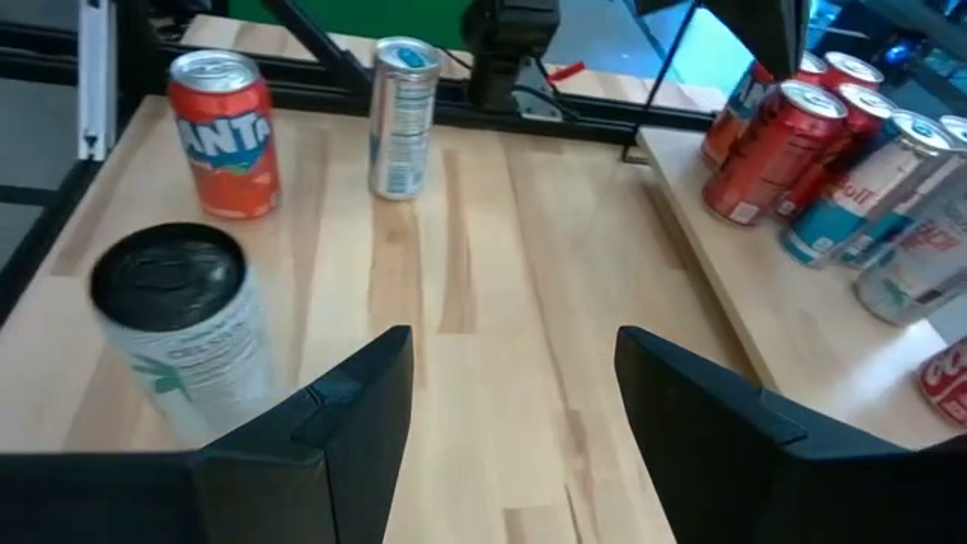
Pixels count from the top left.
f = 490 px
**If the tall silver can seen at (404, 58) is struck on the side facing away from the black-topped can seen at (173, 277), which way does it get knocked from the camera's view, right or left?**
left

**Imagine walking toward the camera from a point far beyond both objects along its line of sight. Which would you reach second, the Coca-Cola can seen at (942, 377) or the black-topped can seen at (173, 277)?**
the black-topped can

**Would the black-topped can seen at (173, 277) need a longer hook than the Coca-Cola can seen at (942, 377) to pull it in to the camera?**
no

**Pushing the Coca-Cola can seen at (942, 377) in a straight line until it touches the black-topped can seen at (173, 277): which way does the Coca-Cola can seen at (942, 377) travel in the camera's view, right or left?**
left

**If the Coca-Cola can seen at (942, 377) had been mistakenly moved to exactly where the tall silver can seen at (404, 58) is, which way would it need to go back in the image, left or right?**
right

